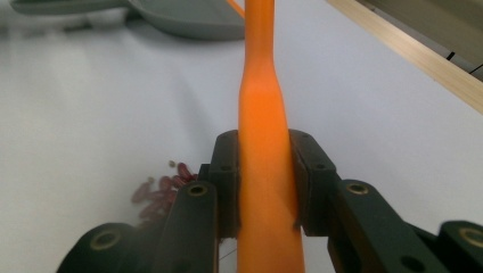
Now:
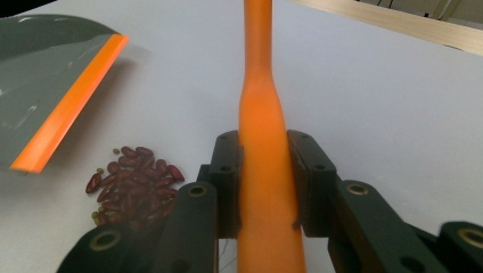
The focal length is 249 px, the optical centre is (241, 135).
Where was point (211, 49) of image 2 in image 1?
[298, 80]
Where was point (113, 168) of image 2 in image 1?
[164, 184]
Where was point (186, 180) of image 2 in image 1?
hidden
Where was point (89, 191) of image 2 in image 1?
[134, 199]
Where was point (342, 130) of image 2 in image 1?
hidden
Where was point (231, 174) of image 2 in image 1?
on the gripper
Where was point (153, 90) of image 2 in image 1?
[227, 106]
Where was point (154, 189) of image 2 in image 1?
hidden
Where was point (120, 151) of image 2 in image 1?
[176, 165]
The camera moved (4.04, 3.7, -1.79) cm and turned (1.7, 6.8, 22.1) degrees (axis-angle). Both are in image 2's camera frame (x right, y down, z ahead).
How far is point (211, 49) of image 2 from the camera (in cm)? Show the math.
Same point in image 1: (298, 80)
Lens distortion: small
Corrected for the turn = (298, 80) rotated by (-1.7, -6.8, -22.1) degrees = (245, 77)
Shift in x = 245 − 211 = 34 px
Pixels from centre = 245 − 241 = 4 px
Depth = (focal length × move right − pixels from centre × move ahead) ÷ shift = (249 × 4.04 − 4 × (-1.79)) ÷ 34 = (1005.96 − (-7.16)) ÷ 34 = 1013.12 ÷ 34 = 29.8 cm
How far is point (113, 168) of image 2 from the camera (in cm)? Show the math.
Same point in image 1: (164, 184)
Lens distortion: small
Corrected for the turn = (164, 184) rotated by (-1.7, -6.8, -22.1) degrees = (157, 226)
Shift in y = 226 − 168 = 58 px
Pixels from centre = 226 − 135 = 91 px
Depth = (focal length × move down − pixels from centre × move ahead) ÷ shift = (249 × 3.7 − 91 × (-1.79)) ÷ 58 = (921.3 − (-162.89)) ÷ 58 = 1084.19 ÷ 58 = 18.7 cm
